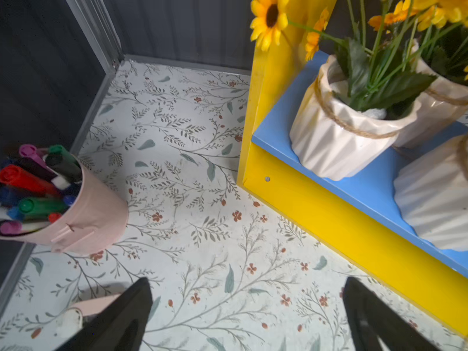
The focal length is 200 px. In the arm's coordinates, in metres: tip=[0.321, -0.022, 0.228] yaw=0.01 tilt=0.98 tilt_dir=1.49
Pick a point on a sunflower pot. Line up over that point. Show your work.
Sunflower pot: at (461, 206)
Where the gripper would land: (227, 291)
Error right in the image ≈ 0.172 m
Error up in the image ≈ 0.052 m
Image right, in the arm's axes = (cos(yaw), sin(yaw)) = (cos(0.01), sin(0.01)) = (1.000, 0.010)
Image up, in the arm's axes = (-sin(yaw), cos(yaw)) = (-0.010, 1.000)
Move = error right * image right + error up * image up = 0.172 * (1.000, 0.010) + 0.052 * (-0.010, 1.000) = (0.171, 0.054) m
Goal = tip + move = (0.321, -0.022) + (0.171, 0.054) = (0.492, 0.032) m
Distance to move = sqrt(0.171^2 + 0.054^2) = 0.179 m
Lined up before moving (within 0.02 m)? 0.179 >= 0.02, so no
